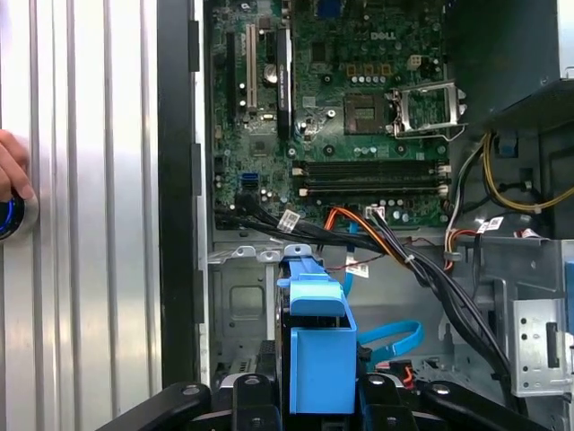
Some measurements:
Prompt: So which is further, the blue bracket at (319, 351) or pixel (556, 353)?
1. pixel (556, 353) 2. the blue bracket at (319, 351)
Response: 1.

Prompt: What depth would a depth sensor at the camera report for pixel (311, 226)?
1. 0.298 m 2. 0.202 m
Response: 1.

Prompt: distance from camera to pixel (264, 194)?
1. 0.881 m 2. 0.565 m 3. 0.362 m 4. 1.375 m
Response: 3.

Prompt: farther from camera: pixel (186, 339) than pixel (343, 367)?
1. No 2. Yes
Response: 2.

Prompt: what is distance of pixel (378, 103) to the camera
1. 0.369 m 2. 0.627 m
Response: 1.

